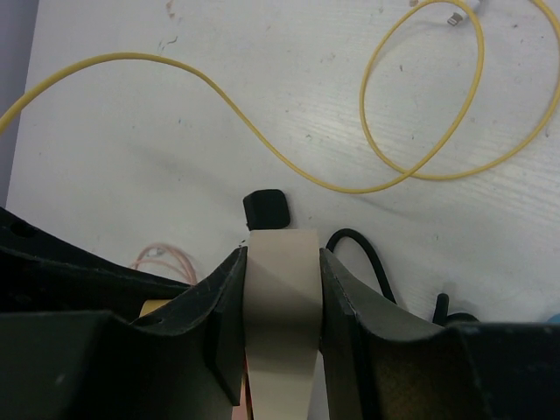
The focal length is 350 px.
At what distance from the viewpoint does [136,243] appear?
409 mm

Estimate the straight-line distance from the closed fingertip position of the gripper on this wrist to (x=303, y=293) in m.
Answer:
0.032

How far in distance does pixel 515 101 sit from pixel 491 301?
5.24 inches

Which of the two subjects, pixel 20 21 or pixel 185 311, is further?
pixel 20 21

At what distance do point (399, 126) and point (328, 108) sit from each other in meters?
0.062

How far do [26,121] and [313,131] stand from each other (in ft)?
1.654

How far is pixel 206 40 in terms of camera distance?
351 millimetres

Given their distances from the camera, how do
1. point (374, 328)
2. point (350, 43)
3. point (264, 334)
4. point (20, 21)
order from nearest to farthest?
point (374, 328) < point (264, 334) < point (350, 43) < point (20, 21)

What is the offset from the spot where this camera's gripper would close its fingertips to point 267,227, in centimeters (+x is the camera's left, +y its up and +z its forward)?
(1.5, 0.8, 14.0)

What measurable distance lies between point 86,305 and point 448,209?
0.745 feet

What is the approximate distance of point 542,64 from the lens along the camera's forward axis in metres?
0.215

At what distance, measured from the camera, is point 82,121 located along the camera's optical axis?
46.2cm

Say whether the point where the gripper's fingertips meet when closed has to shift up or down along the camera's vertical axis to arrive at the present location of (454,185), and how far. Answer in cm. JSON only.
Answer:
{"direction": "up", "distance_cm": 3.9}

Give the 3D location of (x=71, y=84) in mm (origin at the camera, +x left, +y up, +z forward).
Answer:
(301, 183, 474)

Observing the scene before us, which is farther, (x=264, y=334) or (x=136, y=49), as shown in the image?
(x=136, y=49)

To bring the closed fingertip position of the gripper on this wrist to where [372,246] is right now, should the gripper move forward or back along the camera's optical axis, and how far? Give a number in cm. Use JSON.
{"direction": "forward", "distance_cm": 12.1}

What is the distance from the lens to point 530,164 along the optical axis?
0.219 m

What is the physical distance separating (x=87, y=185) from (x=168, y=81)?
0.189m

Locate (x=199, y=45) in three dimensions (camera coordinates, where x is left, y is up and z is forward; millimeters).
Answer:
(92, 178, 357)

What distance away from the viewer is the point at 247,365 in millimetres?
135

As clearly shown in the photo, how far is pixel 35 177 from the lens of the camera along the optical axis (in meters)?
0.525

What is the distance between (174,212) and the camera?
1.236 feet

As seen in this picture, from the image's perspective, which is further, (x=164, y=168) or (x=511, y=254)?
(x=164, y=168)

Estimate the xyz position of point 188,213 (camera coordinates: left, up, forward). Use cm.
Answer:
(10.5, 0.2, 36.6)

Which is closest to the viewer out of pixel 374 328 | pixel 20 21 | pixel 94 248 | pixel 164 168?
pixel 374 328

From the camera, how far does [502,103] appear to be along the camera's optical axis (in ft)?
0.742

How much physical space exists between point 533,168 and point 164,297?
0.762 feet
